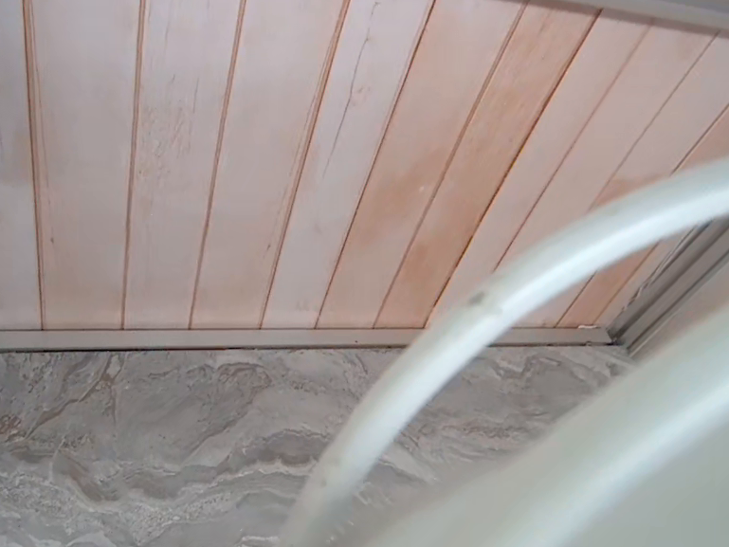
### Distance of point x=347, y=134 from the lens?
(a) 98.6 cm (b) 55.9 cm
b

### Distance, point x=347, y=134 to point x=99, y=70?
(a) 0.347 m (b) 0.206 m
b

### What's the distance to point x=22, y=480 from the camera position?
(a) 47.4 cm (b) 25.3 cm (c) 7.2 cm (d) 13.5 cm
a

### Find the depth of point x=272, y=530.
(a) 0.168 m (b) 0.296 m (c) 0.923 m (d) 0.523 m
d

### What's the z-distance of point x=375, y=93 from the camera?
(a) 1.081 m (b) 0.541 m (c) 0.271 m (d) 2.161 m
b

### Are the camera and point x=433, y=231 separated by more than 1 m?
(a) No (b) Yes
a

